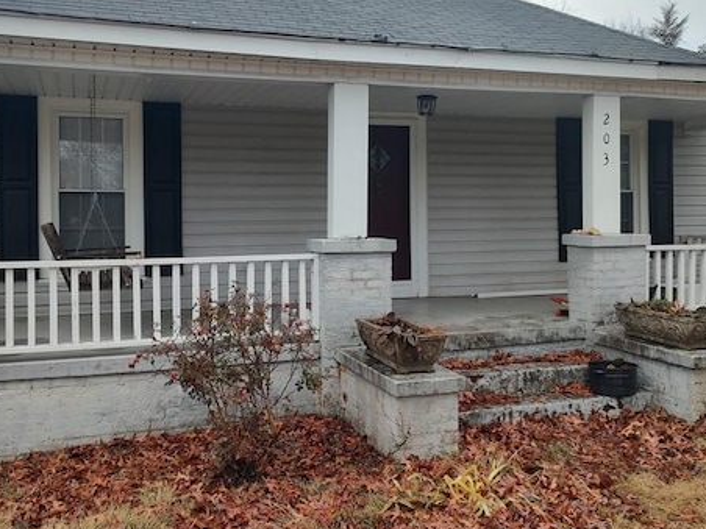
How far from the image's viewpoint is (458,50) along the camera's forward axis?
5.04 meters

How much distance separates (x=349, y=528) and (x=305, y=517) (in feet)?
0.84

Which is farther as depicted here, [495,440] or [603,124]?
[603,124]

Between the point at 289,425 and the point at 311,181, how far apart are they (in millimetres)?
3186

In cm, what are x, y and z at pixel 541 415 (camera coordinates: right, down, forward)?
(143, 115, 488)

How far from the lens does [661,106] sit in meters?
7.17

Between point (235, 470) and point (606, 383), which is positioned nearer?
point (235, 470)

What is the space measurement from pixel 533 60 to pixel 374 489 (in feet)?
12.3

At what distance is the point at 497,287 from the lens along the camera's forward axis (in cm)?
798

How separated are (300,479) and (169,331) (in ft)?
6.62

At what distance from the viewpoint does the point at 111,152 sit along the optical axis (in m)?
6.27

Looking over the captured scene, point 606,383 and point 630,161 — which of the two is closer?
point 606,383

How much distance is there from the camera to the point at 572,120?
26.2 ft

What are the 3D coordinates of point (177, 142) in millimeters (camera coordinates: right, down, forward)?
(-1880, -1301, 6360)

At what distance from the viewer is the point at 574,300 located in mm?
6023

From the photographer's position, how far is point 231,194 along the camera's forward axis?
6769mm

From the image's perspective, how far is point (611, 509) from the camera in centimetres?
364

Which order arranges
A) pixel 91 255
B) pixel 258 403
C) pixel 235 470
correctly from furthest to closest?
1. pixel 91 255
2. pixel 258 403
3. pixel 235 470

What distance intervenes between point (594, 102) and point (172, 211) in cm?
434

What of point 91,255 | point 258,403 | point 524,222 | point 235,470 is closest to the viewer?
point 235,470

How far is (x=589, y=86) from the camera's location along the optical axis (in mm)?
5786

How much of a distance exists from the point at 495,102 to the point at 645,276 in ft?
7.67

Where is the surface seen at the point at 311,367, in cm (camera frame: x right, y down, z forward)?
(-35, 84, 509)
